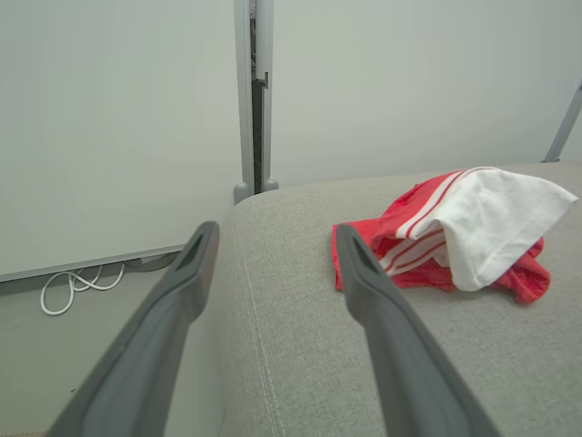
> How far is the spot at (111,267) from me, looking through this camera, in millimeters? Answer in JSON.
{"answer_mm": 804}
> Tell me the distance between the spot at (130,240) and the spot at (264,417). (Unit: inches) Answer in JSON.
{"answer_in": 25.2}
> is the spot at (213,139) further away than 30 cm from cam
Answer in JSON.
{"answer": true}
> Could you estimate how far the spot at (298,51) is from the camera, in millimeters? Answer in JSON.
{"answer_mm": 624}
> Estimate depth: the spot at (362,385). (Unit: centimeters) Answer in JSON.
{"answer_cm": 21.7}
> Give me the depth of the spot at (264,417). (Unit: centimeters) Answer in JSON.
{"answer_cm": 22.4}
